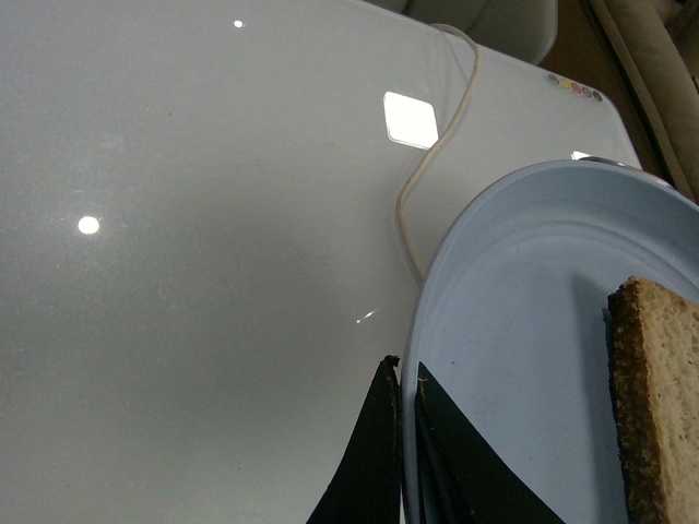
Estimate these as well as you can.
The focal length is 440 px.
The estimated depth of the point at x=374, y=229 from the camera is 43.3cm.
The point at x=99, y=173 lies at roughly 34.3cm from the camera.
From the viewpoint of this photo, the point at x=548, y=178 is 13.9cm away.
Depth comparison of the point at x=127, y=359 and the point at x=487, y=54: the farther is the point at x=487, y=54.
